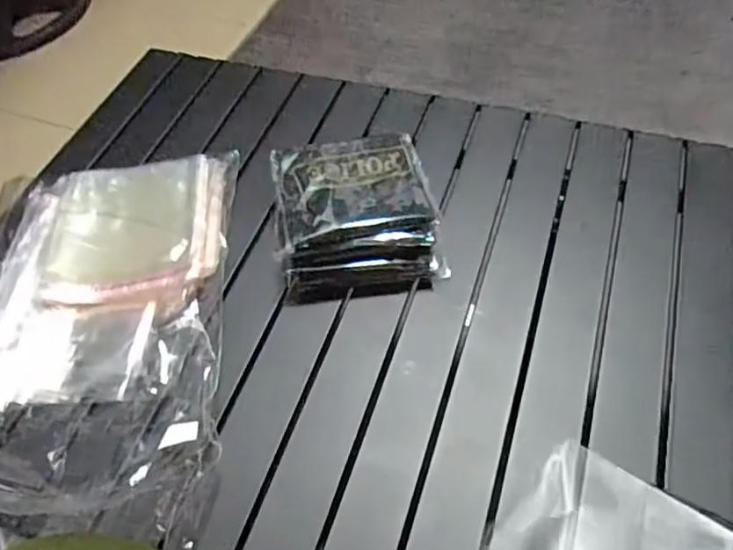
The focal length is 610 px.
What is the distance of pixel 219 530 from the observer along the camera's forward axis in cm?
46.9

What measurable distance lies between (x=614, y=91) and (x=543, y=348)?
39.03 inches

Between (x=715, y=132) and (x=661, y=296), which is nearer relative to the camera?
(x=661, y=296)

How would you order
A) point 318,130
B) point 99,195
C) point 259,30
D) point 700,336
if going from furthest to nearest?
point 259,30, point 318,130, point 99,195, point 700,336

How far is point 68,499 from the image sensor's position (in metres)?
0.460

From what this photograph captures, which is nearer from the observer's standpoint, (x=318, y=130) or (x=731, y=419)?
(x=731, y=419)

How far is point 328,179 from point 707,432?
15.57 inches

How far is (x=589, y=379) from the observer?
0.529 metres

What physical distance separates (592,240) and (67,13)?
1.801m

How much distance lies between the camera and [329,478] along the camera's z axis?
0.488m

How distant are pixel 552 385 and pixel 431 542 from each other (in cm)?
16.6

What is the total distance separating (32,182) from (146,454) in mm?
383

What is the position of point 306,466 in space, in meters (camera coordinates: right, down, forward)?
(-0.049, 0.155, 0.495)

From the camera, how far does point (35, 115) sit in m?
1.827

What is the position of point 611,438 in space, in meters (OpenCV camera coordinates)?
(0.199, 0.133, 0.498)

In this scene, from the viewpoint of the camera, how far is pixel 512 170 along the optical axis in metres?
0.679

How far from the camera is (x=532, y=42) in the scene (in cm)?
148.5

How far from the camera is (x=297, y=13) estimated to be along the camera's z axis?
1660 mm

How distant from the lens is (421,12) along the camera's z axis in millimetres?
1608

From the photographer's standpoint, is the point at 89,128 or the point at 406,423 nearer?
the point at 406,423

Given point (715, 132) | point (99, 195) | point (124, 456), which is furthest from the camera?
point (715, 132)

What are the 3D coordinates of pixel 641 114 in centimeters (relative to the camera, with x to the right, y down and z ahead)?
(59.6, -34.8, 132.9)

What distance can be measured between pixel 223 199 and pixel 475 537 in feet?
1.367
